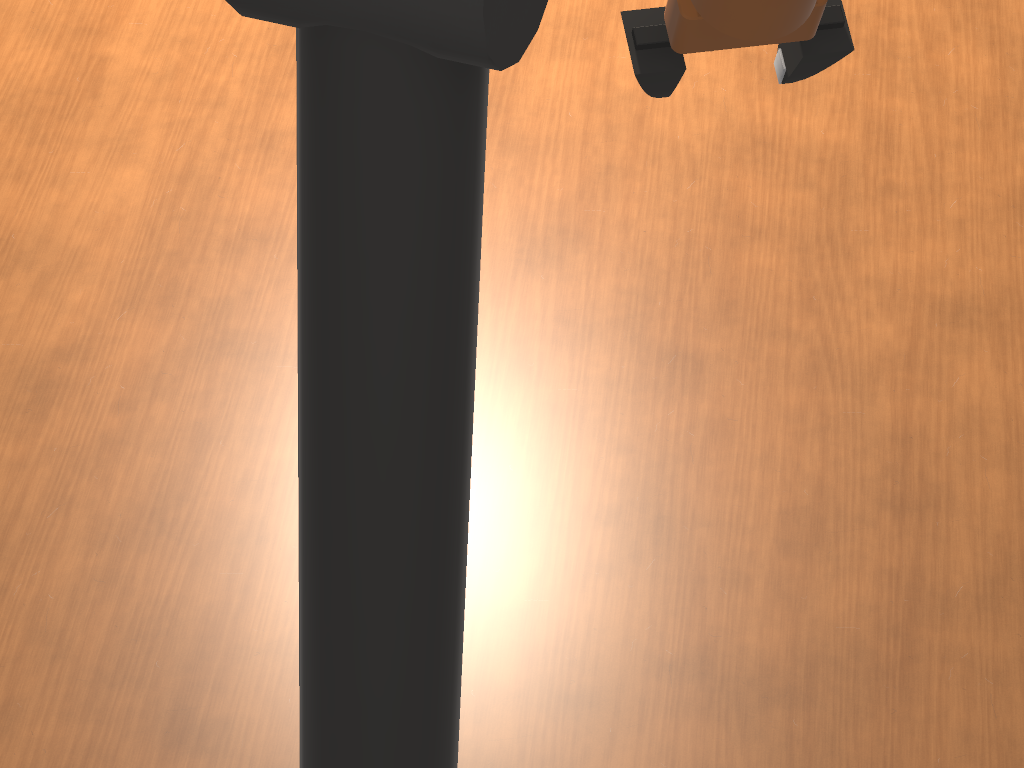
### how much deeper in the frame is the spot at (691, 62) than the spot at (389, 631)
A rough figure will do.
3 ft

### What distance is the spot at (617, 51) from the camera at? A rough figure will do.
6 ft

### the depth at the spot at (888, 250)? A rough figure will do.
6 ft

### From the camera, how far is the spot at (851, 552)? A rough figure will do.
5 ft

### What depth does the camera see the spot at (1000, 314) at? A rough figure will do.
6 ft

